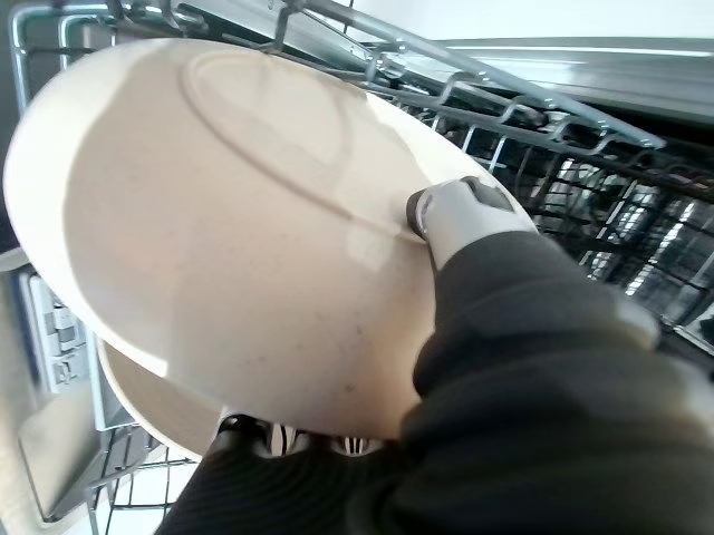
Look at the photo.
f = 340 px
How far into the scene is the surface at [285, 360], counting from the camera? A rough figure will do. Don't use digits. -> Eighty-four millimetres
How much distance separates the camera from the surface at [240, 312]? A rough figure will do. Don't use digits. -> Eighty-three millimetres
Need depth of the surface at [281, 386] from the camera. A rough figure will do. Don't use digits. -> Eighty-three millimetres
How far away from the viewer does the surface at [211, 269] sit? A rough figure will do. Don't use digits. -> Eighty-three millimetres
Does the surface at [259, 342] sit beyond the 200 millimetres mark from the camera? Write 1 for yes and 0 for no. -> 0
